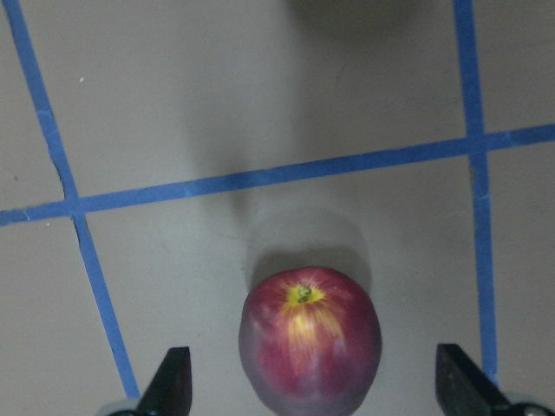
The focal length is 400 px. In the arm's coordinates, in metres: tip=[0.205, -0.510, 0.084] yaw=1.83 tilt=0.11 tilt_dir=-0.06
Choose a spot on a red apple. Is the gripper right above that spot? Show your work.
Red apple: pixel (310, 338)
Going straight down, the gripper lands at: (307, 294)
Offset right in the picture ≈ 0.002 m
Offset up in the picture ≈ -0.017 m
Picture right, in the arm's axes = (cos(yaw), sin(yaw)) = (cos(1.83), sin(1.83)) = (-0.256, 0.967)
Picture up, in the arm's axes = (-sin(yaw), cos(yaw)) = (-0.967, -0.256)
Move = offset right * picture right + offset up * picture up = 0.002 * (-0.256, 0.967) + (-0.017) * (-0.967, -0.256) = (0.016, 0.006) m
New position = tip + move = (0.205, -0.510) + (0.016, 0.006) = (0.221, -0.504) m
Length of the move = sqrt(0.016^2 + 0.006^2) = 0.017 m
Lined up (within 0.02 m)? 0.017 < 0.02, so yes
